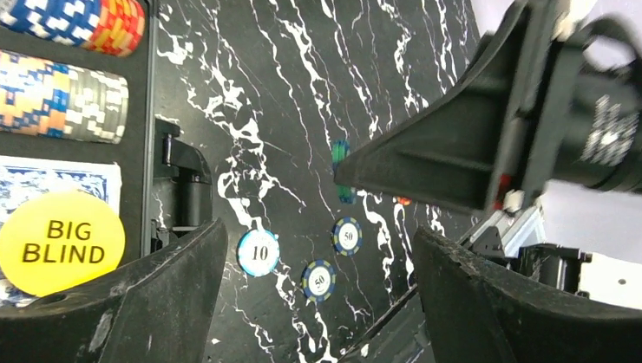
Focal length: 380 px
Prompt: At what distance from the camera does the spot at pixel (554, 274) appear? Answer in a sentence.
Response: The spot at pixel (554, 274) lies at roughly 0.422 metres from the camera.

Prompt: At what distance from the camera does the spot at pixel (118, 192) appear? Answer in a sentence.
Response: The spot at pixel (118, 192) lies at roughly 0.206 metres from the camera.

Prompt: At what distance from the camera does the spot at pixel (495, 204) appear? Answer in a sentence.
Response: The spot at pixel (495, 204) lies at roughly 0.180 metres from the camera.

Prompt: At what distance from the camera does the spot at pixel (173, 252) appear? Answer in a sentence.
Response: The spot at pixel (173, 252) lies at roughly 0.108 metres from the camera.

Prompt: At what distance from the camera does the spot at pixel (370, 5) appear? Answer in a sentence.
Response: The spot at pixel (370, 5) lies at roughly 0.451 metres from the camera.

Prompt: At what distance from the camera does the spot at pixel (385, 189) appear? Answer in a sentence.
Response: The spot at pixel (385, 189) lies at roughly 0.201 metres from the camera.

